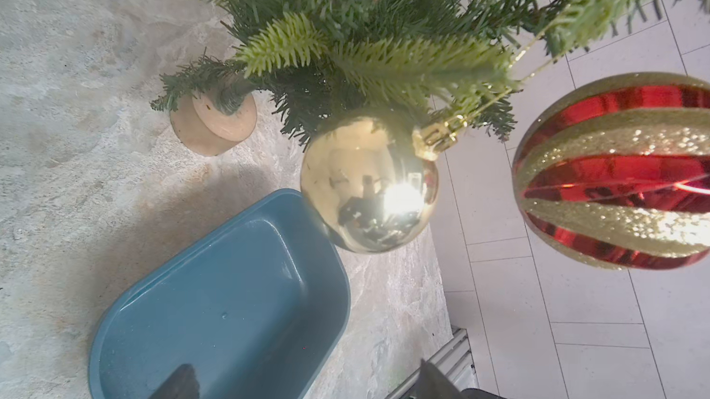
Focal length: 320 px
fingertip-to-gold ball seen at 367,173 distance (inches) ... 2.5
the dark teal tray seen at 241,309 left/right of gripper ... left
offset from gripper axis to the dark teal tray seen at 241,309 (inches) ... left 2.8, down 6.5
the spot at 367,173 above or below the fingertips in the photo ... above
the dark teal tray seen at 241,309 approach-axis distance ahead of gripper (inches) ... 7.2
